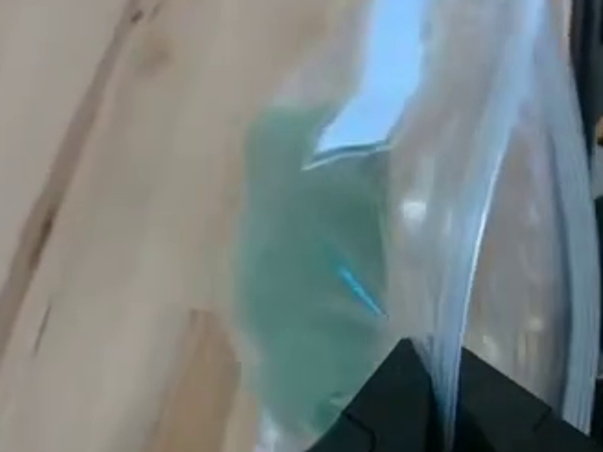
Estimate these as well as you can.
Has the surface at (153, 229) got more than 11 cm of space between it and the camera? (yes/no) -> Yes
